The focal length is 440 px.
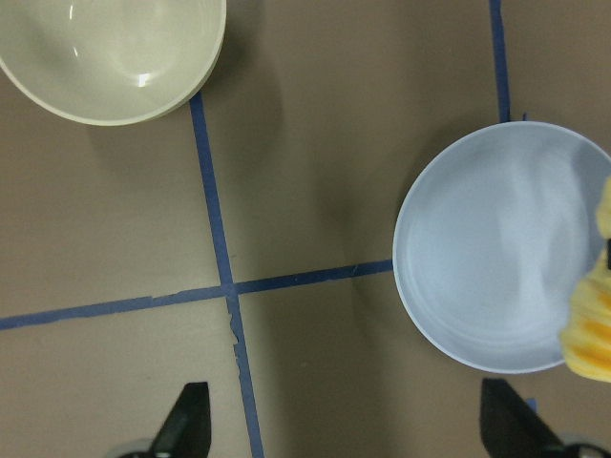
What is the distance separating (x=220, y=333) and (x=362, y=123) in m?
0.21

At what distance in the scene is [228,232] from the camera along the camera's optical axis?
1.179ft

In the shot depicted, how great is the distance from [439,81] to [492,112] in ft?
0.16

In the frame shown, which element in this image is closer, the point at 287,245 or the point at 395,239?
the point at 395,239

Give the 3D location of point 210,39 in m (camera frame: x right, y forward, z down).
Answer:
(-0.065, 0.295, -0.128)

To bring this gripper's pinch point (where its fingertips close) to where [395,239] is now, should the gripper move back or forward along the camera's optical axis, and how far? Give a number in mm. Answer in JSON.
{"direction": "forward", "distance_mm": 178}

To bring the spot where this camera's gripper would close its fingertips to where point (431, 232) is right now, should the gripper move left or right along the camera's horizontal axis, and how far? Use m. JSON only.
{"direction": "right", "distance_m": 0.089}

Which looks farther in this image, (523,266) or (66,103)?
(523,266)

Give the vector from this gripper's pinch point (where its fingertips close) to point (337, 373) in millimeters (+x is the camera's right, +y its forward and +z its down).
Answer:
(12, 215, 64)

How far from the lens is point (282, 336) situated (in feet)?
1.21

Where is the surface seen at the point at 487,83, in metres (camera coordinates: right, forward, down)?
(0.144, 0.356, -0.119)

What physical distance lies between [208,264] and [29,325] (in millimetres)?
155

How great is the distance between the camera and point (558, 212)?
367mm

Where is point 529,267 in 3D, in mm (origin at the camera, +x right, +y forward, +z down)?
(185, 370, 31)

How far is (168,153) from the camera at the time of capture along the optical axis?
35.1 cm

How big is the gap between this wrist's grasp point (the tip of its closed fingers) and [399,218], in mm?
197

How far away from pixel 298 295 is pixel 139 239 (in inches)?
5.35

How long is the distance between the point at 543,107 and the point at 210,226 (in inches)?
11.35

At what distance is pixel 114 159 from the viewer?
1.147 feet

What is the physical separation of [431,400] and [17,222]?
372 mm

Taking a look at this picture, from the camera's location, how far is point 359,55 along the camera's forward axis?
349 mm

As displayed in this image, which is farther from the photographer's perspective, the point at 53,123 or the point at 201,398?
the point at 53,123

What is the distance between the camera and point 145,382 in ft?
1.21

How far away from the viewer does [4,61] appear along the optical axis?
0.27 meters

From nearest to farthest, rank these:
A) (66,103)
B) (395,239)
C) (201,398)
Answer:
1. (201,398)
2. (66,103)
3. (395,239)

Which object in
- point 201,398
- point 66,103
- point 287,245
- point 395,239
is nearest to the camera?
point 201,398

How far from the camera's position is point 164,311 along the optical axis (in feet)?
1.19
